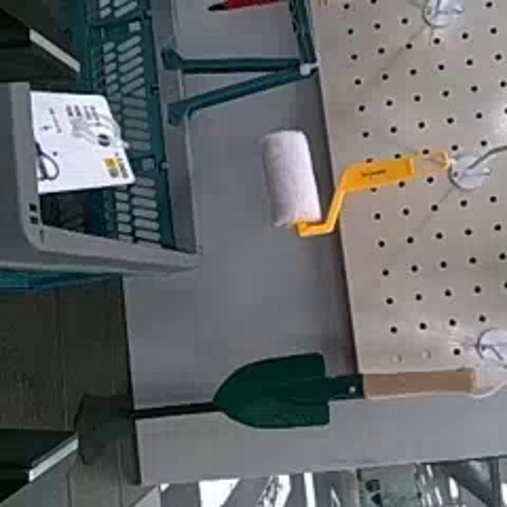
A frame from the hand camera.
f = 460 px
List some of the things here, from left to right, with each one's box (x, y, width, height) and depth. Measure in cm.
- white product package: [32, 91, 103, 103]; 34.2 cm
- clear suction cup hook: [72, 116, 57, 34]; 36.1 cm
- yellow paint roller: [262, 131, 190, 106]; 37.9 cm

